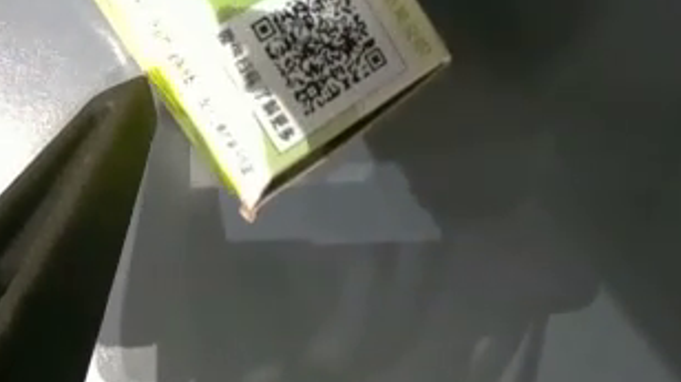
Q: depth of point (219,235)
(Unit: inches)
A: The camera is 5.7in from point (219,235).
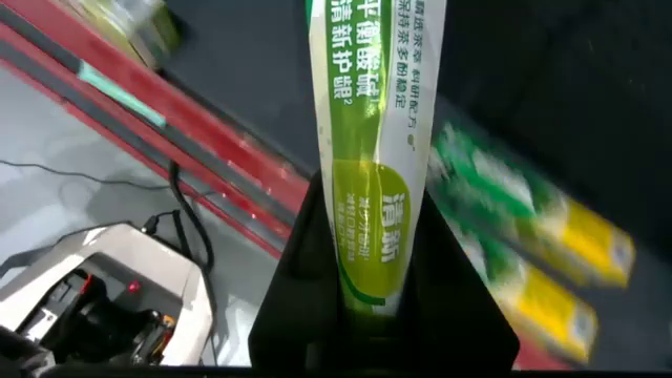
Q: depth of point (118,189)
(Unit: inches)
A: The camera is 44.3in from point (118,189).
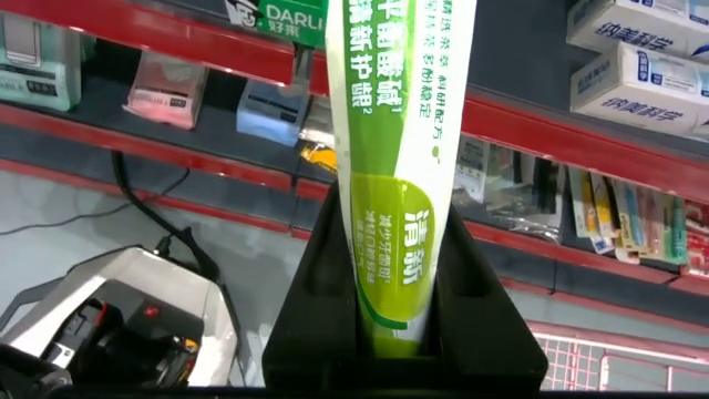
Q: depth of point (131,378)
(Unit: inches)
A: The camera is 34.3in from point (131,378).
